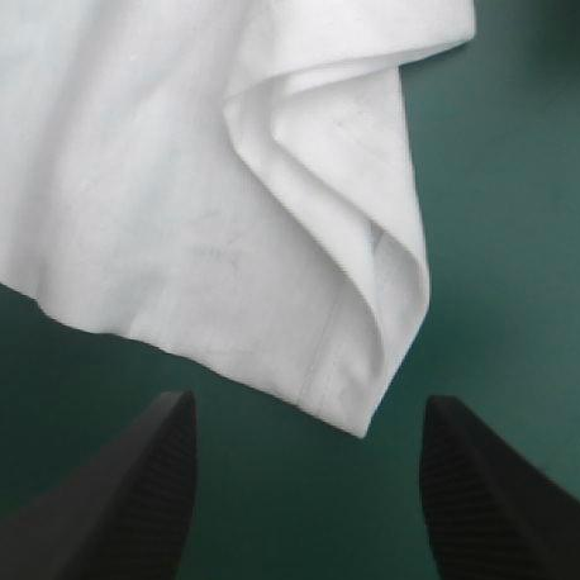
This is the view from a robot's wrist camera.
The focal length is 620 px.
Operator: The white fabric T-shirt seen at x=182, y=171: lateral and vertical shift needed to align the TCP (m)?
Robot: 0.035 meters to the left and 0.038 meters up
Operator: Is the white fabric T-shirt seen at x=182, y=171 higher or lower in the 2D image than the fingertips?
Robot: higher
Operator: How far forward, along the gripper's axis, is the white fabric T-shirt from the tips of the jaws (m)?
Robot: 0.070 meters
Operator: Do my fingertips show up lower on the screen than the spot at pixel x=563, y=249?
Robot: yes
